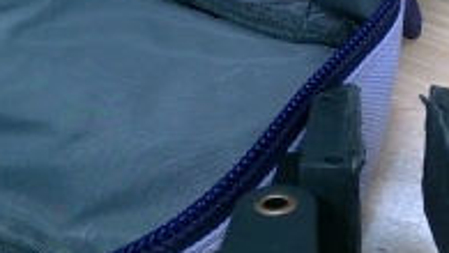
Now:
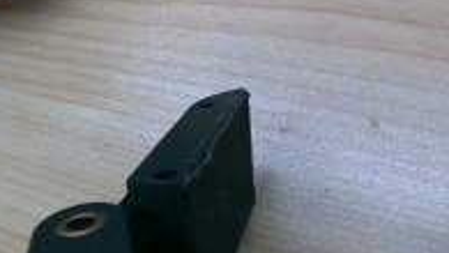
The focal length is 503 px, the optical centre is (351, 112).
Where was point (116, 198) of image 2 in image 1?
on the gripper
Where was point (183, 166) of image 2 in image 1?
on the gripper
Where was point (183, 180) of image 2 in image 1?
on the gripper
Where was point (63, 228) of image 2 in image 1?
on the gripper
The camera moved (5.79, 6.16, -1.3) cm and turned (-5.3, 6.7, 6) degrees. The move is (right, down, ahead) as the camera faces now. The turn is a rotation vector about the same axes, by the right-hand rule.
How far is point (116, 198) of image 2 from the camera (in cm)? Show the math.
Same point in image 1: it moves with the camera, so can't triangulate
Estimated depth ≈ 10.6 cm
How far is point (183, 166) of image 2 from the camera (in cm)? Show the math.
Same point in image 1: it moves with the camera, so can't triangulate
Estimated depth ≈ 6.6 cm
